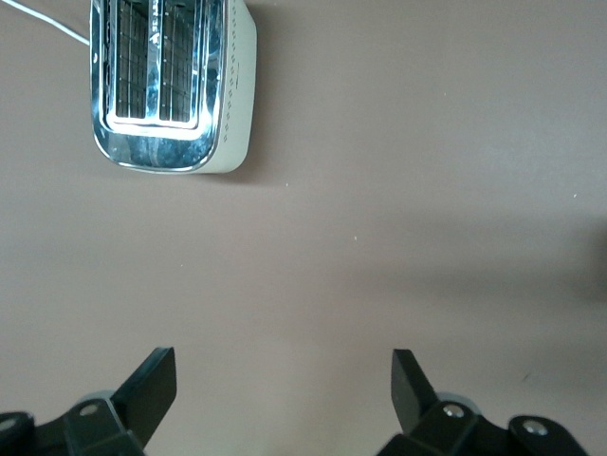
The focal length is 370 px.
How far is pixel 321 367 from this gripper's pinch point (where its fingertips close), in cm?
50.4

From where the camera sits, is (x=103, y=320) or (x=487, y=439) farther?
(x=103, y=320)

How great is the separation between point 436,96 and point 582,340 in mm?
462

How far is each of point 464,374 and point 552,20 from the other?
56.2 centimetres

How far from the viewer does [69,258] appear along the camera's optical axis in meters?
0.639

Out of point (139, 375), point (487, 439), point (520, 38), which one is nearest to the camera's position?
point (487, 439)

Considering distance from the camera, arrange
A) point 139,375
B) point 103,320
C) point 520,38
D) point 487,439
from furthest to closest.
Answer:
point 103,320, point 520,38, point 139,375, point 487,439

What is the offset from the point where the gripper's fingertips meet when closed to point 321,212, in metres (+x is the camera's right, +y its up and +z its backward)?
(0.035, 0.094, -0.429)

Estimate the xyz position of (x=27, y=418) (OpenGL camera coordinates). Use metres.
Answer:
(-0.076, -0.051, -0.099)

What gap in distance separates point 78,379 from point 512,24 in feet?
3.071

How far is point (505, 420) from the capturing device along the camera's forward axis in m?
0.628

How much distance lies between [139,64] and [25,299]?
1.617 ft

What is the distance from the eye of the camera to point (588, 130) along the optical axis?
1.792 feet

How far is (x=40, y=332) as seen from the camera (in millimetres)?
665

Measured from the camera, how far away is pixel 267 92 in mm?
570

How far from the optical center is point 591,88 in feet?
1.763

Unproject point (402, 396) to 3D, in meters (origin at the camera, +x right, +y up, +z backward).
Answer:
(0.036, -0.061, -0.135)

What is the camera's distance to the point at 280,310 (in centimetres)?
62.6

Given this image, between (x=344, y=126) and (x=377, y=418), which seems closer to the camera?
(x=344, y=126)

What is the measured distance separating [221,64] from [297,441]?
62.6 cm

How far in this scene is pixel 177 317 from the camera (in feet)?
2.104

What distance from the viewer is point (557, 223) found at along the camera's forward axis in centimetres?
57.0

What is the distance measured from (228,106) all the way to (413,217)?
32.6cm

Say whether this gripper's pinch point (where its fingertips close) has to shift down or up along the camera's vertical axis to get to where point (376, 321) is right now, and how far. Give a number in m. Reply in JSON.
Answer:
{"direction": "down", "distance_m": 0.088}

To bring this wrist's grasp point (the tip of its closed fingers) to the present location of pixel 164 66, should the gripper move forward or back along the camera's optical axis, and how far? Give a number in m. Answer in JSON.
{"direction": "forward", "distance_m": 0.261}

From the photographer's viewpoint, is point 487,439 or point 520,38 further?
point 520,38

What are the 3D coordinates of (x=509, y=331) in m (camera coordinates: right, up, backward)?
(0.336, -0.163, -0.603)
